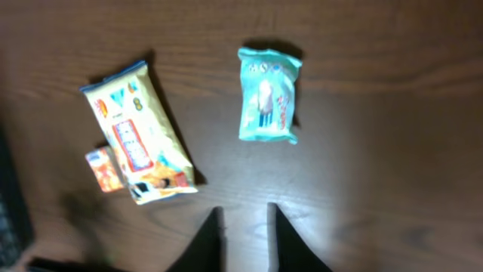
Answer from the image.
How far in front of the end effector tip, along its axis, is the teal packet at pixel (x=269, y=95)? roughly 9.0 inches
Which way should I jog the tool to line it up with the teal packet at pixel (x=269, y=95), left or right? right
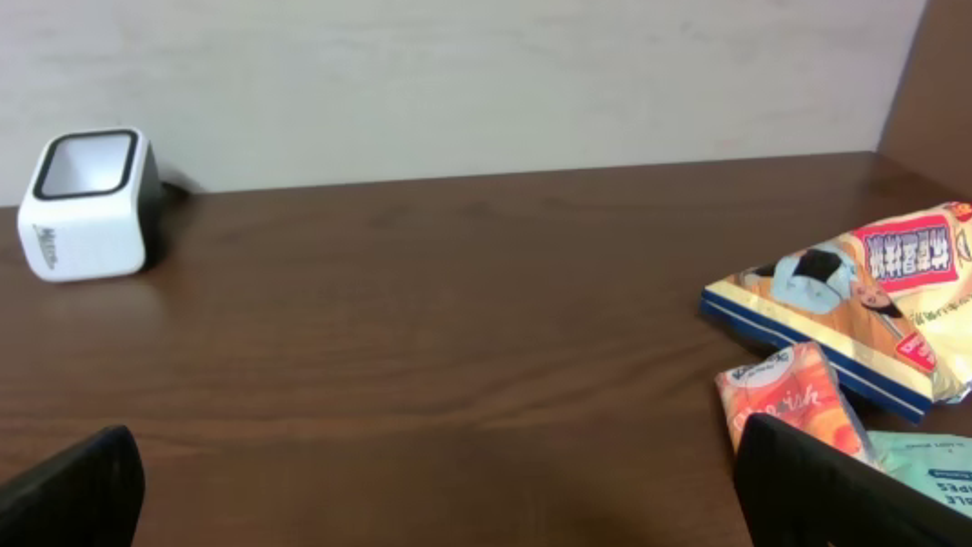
How far in front of the end effector tip, along its axis, is the snack bag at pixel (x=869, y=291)? roughly 8.5 inches
Which way should I jog the tool to line it up with the snack bag, left or right? right
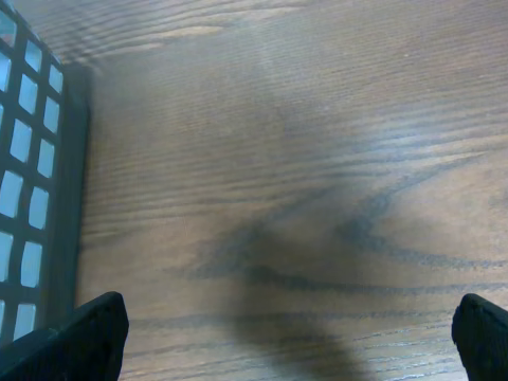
How far in front of the end effector tip, along its axis, is the basket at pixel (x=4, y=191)? roughly 3.9 inches
Which way should I jog the tool to line it up with the basket, left or right? left
